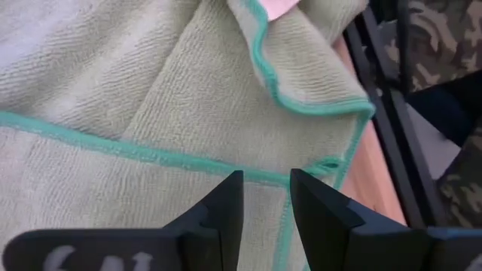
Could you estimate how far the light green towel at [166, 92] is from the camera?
4.8 inches
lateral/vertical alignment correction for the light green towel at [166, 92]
left by 1.9 inches, up by 1.4 inches
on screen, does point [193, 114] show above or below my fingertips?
above
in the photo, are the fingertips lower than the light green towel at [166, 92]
yes
